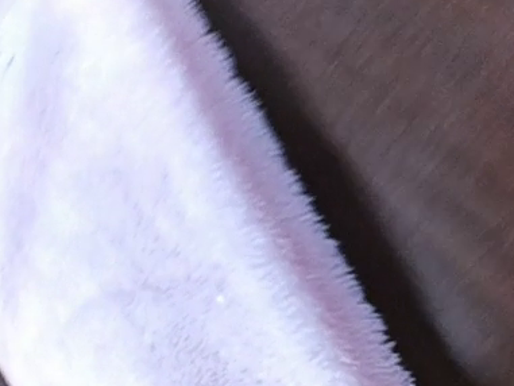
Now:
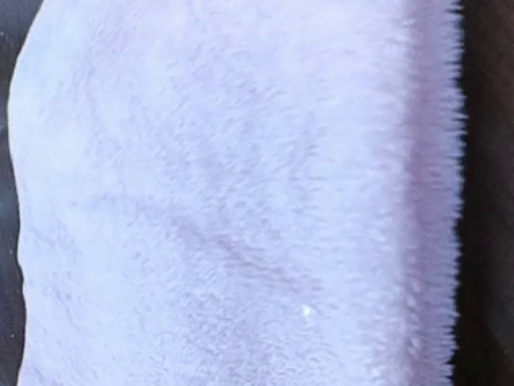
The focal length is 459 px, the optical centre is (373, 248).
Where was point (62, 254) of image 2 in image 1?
[42, 353]
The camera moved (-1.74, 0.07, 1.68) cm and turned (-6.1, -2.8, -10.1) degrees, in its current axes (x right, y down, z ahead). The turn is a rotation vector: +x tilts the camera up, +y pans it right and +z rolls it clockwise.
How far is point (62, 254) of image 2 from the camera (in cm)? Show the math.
Same point in image 1: (42, 353)
Lens distortion: too large to triangulate
Estimated depth ≈ 14.7 cm
